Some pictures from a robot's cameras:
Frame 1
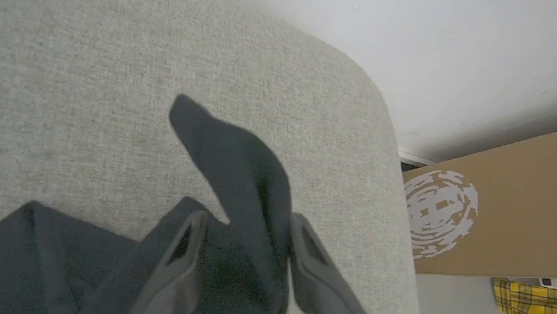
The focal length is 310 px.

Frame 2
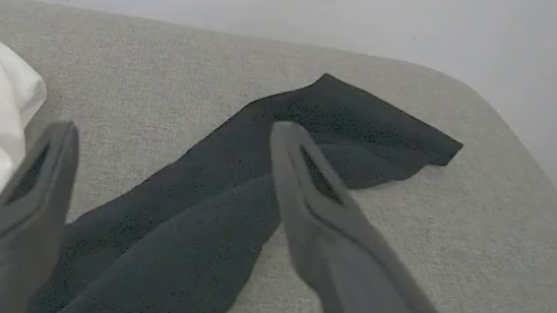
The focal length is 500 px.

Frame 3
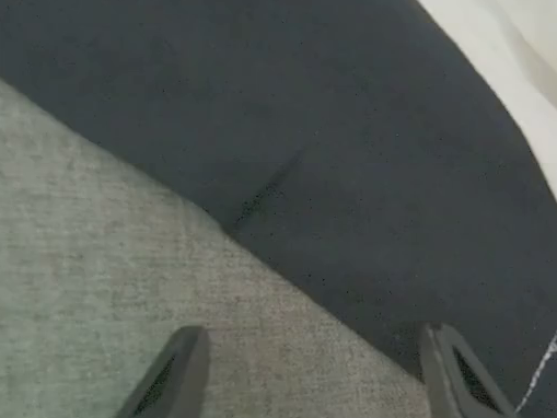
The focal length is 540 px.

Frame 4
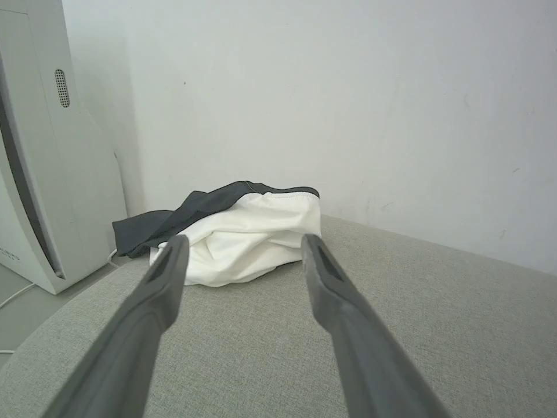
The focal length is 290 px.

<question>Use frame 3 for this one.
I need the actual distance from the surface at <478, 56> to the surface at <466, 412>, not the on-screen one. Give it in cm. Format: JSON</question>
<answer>{"answer_cm": 10.9}</answer>
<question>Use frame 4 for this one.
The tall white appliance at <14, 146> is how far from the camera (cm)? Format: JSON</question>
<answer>{"answer_cm": 57.9}</answer>
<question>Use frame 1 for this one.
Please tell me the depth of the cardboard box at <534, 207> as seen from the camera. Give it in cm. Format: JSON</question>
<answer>{"answer_cm": 54.2}</answer>
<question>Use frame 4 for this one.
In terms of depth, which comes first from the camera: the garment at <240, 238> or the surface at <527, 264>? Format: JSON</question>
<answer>{"answer": "garment at <240, 238>"}</answer>
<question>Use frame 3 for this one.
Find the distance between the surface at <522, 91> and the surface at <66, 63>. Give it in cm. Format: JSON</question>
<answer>{"answer_cm": 11.9}</answer>
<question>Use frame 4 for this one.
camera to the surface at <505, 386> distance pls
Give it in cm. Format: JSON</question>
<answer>{"answer_cm": 25.0}</answer>
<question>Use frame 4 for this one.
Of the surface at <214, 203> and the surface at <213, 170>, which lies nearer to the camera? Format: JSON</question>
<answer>{"answer": "surface at <214, 203>"}</answer>
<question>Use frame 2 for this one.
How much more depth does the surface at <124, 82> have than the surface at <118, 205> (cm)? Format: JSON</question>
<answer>{"answer_cm": 9.8}</answer>
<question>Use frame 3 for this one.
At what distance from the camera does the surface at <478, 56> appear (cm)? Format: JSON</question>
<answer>{"answer_cm": 15.2}</answer>
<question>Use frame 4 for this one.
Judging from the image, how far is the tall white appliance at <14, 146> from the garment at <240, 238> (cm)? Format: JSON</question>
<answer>{"answer_cm": 62.1}</answer>
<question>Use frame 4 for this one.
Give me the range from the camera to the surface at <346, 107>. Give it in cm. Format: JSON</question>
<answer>{"answer_cm": 62.6}</answer>
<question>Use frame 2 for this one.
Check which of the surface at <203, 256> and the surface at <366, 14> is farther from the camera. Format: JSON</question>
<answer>{"answer": "surface at <366, 14>"}</answer>
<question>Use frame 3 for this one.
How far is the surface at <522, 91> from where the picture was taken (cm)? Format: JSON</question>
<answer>{"answer_cm": 15.4}</answer>
